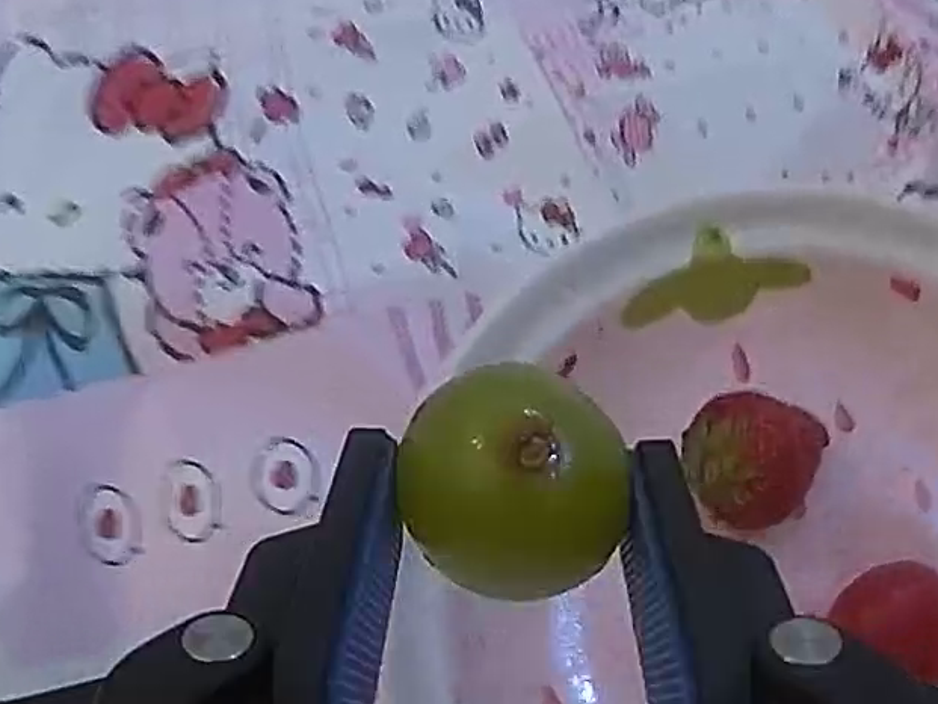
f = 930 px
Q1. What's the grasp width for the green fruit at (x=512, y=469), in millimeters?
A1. 28 mm

